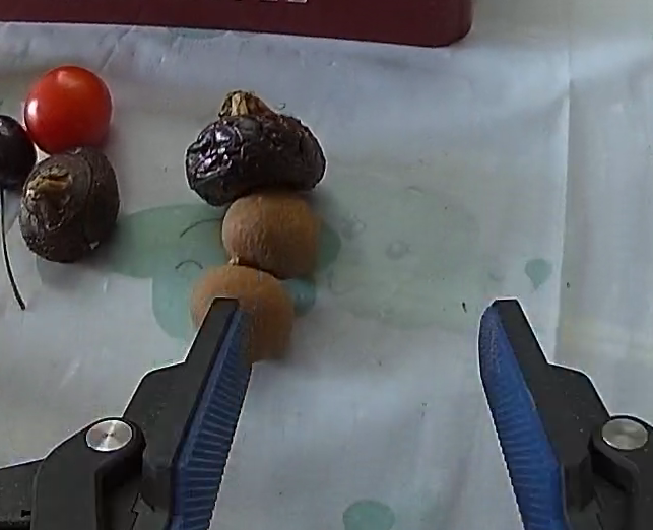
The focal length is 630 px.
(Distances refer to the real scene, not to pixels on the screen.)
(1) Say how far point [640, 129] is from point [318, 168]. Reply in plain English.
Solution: The distance of point [640, 129] from point [318, 168] is about 0.104 m.
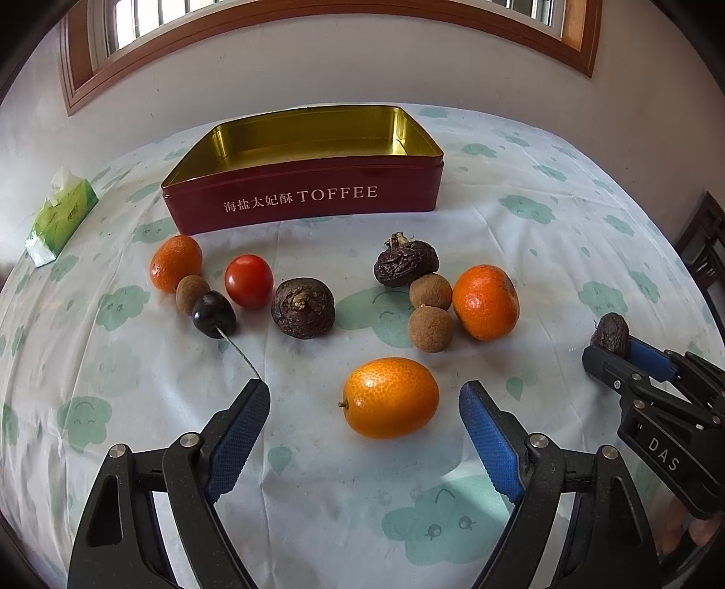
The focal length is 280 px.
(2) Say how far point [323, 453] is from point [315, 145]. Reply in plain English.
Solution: The distance of point [323, 453] from point [315, 145] is about 0.329 m.
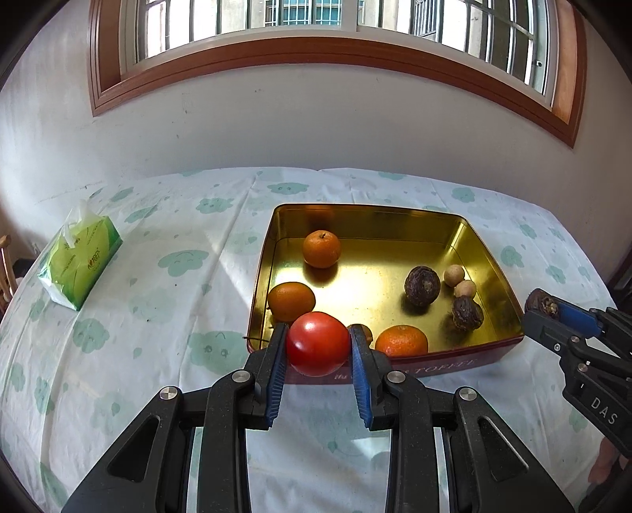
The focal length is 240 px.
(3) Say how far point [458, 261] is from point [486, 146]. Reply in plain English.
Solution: The distance of point [458, 261] from point [486, 146] is about 0.462 m.
